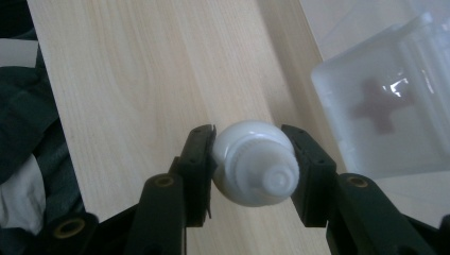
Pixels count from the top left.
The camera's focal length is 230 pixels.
**Question:** How wide is the small bottle at <257, 173>, so I know how far to open the claw (cm)?
**Answer:** Approximately 2.7 cm

**Question:** distance camera the small bottle at <257, 173>
In cm, please.
**Answer:** Approximately 6.9 cm

